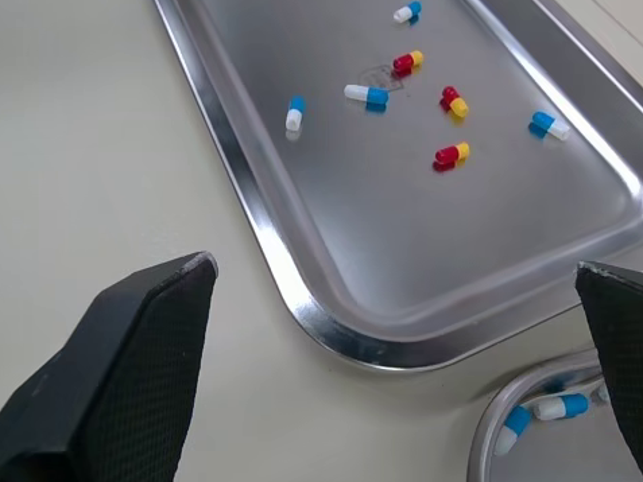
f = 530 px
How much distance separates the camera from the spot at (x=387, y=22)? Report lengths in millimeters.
Looks like 310 mm.
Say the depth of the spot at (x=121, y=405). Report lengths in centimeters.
6 cm from the camera.
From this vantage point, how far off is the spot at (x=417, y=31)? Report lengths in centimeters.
I'd estimate 31 cm.
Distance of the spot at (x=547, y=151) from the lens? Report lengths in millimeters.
Its depth is about 263 mm.
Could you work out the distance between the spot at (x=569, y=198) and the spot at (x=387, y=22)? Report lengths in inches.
The distance is about 6 in.
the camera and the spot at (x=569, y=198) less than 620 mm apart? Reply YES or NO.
YES
